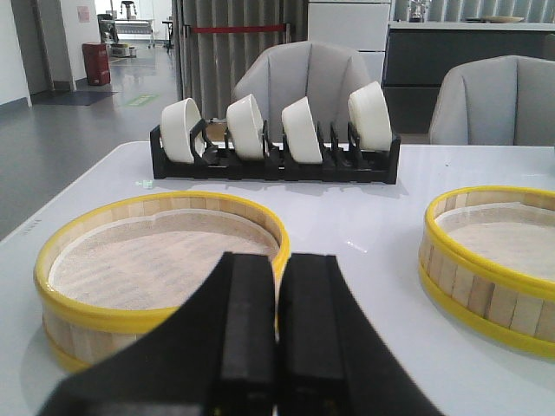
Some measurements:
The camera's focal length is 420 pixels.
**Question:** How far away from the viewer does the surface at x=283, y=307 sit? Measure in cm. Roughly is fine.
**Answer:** about 9 cm

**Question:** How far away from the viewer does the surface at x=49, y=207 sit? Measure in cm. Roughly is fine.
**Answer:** about 60 cm

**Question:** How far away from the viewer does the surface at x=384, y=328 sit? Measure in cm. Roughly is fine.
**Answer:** about 38 cm

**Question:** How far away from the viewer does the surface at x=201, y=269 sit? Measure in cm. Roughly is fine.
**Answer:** about 42 cm

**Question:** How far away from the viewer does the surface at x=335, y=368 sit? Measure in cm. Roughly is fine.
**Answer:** about 7 cm

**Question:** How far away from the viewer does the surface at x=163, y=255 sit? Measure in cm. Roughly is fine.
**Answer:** about 44 cm

